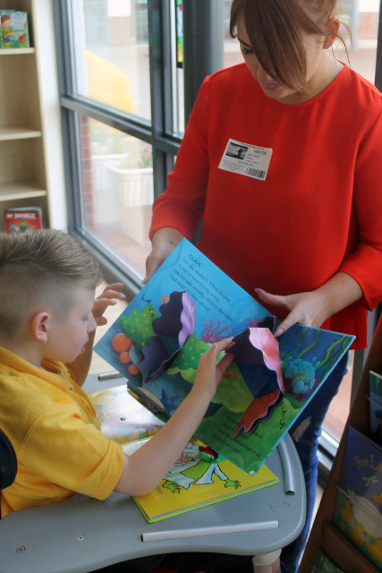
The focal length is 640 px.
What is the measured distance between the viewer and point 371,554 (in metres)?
1.31

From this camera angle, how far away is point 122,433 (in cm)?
135

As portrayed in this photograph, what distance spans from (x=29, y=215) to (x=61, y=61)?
1.03 meters

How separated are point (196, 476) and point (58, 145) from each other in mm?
3553

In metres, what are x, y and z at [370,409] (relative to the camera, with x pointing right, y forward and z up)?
(0.36, 1.29, -0.25)

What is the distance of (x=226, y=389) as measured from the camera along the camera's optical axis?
4.02ft

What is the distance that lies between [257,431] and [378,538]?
0.39 metres

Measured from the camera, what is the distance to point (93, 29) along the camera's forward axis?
3.95 m

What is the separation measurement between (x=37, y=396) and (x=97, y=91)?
3.26 meters

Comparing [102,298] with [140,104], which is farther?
[140,104]

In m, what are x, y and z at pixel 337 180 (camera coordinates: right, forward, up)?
(0.29, 1.26, 0.21)

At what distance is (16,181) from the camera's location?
172 inches

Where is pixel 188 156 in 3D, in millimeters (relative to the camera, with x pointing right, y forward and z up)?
(-6, 1526, 309)

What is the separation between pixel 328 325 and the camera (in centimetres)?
141

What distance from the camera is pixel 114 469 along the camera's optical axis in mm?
1078

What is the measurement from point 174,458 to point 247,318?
1.00ft

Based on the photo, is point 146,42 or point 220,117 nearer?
point 220,117

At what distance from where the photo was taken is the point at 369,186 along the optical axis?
1.24 metres

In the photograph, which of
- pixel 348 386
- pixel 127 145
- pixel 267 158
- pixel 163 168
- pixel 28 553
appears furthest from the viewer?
pixel 127 145

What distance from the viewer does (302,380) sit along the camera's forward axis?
110 centimetres

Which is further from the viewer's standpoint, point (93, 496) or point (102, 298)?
point (102, 298)

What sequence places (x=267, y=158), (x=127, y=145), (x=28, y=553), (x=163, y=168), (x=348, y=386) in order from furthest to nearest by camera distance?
1. (x=127, y=145)
2. (x=163, y=168)
3. (x=348, y=386)
4. (x=267, y=158)
5. (x=28, y=553)

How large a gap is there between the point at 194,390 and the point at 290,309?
0.89 ft
